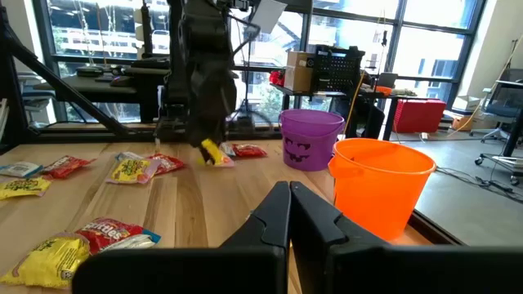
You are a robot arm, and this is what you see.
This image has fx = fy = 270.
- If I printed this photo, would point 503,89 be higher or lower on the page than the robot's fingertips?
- Higher.
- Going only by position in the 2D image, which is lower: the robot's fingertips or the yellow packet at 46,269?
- The yellow packet at 46,269.
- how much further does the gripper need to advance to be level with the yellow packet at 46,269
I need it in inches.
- 4.4 in.
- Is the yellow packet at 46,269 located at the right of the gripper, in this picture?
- No.
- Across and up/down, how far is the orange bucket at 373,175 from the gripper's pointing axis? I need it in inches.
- Right: 5.0 in; down: 3.9 in.
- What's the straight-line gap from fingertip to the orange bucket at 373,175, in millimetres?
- 267 mm.
